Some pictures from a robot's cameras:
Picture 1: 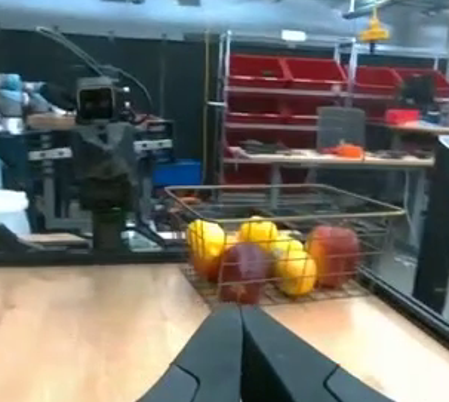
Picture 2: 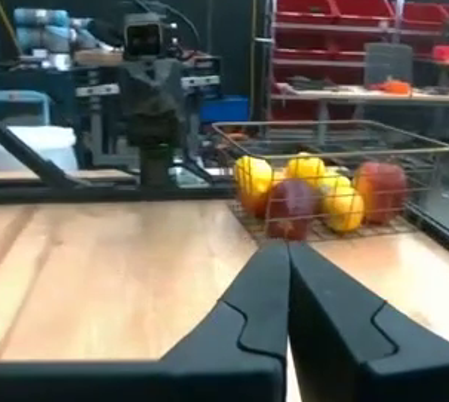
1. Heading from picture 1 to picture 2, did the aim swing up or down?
Down
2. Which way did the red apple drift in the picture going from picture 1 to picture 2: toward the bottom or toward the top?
Toward the top
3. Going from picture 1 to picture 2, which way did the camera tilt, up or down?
Down
